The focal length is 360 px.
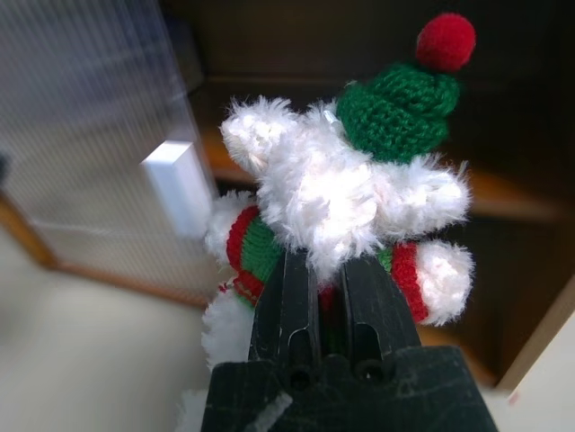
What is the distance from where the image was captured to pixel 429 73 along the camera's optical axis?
0.327 feet

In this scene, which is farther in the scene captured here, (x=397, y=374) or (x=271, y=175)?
(x=271, y=175)

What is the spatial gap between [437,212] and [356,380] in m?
0.060

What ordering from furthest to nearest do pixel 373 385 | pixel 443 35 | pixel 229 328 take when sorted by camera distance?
1. pixel 229 328
2. pixel 443 35
3. pixel 373 385

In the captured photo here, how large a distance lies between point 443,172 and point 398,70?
0.033 meters

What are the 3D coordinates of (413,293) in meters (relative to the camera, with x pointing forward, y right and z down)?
(0.104, 0.039, 0.023)

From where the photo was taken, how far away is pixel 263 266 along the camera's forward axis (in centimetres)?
11.7

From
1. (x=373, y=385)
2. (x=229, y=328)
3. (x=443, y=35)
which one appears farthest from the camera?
(x=229, y=328)

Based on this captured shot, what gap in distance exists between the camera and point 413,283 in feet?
0.340

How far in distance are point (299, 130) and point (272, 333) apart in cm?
6.5

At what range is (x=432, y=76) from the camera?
9.9 centimetres

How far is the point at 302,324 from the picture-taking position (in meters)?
0.072

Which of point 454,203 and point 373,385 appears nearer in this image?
point 373,385

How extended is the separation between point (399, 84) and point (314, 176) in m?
0.036

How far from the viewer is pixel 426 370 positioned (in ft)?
0.201

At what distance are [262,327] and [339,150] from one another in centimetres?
5.7

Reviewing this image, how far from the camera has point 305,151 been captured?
0.105m

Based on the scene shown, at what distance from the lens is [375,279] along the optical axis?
8.4 cm

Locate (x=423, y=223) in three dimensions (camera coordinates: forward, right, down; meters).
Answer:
(0.104, 0.042, 0.002)

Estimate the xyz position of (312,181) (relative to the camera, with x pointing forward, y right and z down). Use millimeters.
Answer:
(98, 8, -10)

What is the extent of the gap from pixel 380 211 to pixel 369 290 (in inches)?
1.14

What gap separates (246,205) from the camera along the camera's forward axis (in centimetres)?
13.9
